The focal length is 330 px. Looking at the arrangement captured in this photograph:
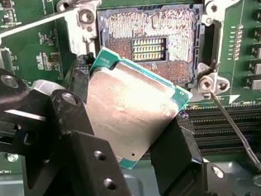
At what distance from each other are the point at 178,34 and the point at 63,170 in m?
0.128

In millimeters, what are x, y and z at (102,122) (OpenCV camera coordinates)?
(-12, 11, 143)

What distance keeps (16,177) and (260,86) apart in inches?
7.15

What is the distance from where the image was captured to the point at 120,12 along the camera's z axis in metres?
0.186

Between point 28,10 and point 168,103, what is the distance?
0.099 meters

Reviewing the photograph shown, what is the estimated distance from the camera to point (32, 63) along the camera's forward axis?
199 mm

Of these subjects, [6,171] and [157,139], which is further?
[6,171]

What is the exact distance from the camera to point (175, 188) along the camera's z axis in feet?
0.415

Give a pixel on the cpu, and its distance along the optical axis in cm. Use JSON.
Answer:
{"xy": [126, 99], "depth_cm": 14.2}

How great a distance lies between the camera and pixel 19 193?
22.5 centimetres

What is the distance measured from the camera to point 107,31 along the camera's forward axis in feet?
0.622

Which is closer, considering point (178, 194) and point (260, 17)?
point (178, 194)

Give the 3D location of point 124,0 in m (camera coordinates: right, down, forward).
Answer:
(-0.003, -0.054, 0.185)

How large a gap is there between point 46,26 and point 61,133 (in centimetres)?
11.0

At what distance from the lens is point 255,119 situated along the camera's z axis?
229 millimetres

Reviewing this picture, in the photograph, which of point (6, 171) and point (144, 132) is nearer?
point (144, 132)

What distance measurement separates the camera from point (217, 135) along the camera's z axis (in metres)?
0.234

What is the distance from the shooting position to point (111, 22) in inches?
7.40
